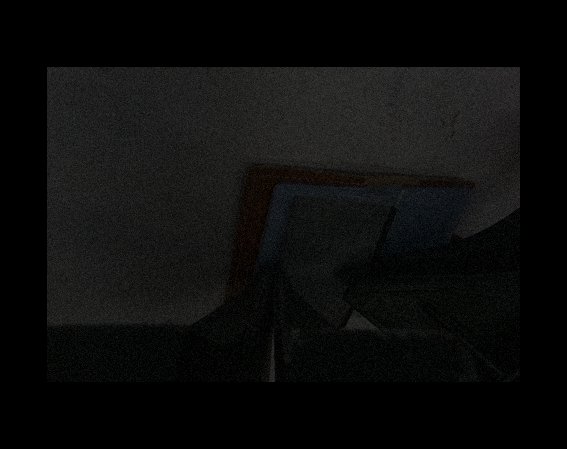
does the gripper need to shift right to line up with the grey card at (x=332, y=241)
Yep
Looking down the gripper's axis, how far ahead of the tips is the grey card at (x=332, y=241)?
0.015 m
